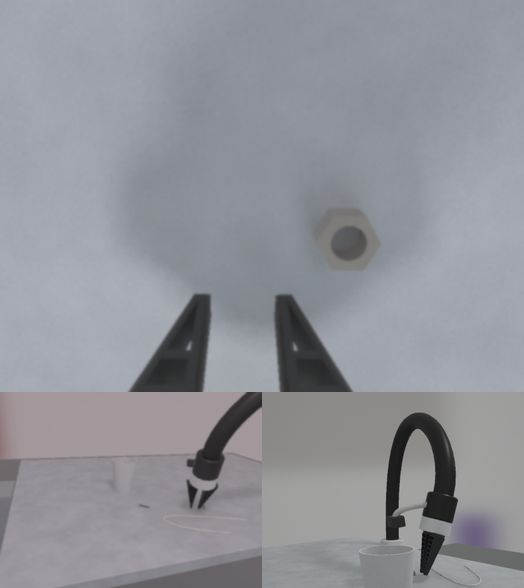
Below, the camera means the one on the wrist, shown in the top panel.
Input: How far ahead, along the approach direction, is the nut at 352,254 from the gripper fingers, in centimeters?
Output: Roughly 0.7 cm.
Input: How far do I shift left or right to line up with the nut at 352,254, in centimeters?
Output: 3.2 cm to the right.
